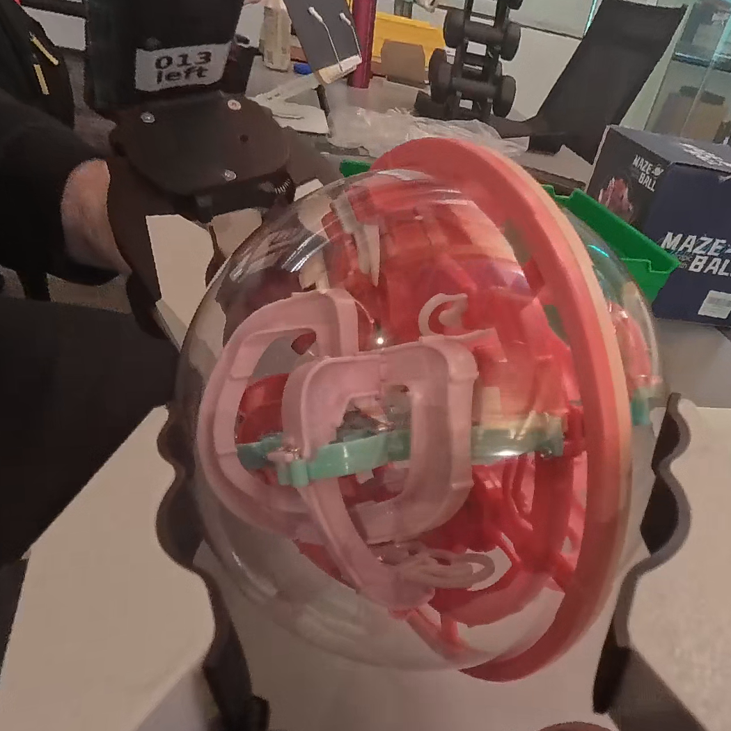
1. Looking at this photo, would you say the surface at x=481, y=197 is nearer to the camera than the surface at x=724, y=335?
Yep
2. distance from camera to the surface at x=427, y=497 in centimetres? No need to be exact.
12
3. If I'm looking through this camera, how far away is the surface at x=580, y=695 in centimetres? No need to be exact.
25
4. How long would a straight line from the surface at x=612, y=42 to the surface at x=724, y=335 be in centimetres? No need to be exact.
139
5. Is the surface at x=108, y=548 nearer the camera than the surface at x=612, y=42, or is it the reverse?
surface at x=108, y=548
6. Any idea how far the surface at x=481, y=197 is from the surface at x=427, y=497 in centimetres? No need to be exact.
7
